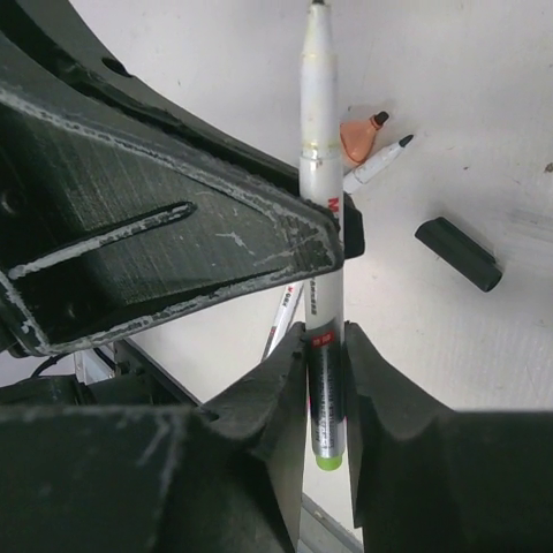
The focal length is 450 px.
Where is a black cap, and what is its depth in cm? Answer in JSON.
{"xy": [438, 233], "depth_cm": 19.6}
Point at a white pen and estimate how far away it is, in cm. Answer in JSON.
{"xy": [361, 175], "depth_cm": 22.5}
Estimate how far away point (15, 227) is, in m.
0.107
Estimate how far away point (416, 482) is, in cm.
5.0
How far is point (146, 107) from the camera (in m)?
0.109
